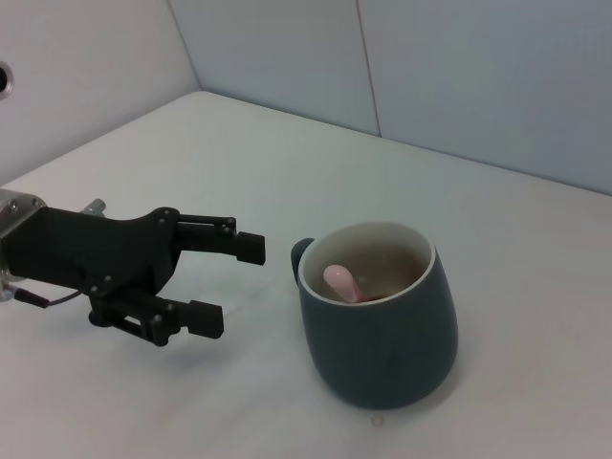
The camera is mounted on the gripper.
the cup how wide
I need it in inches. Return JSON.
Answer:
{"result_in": 3.5}
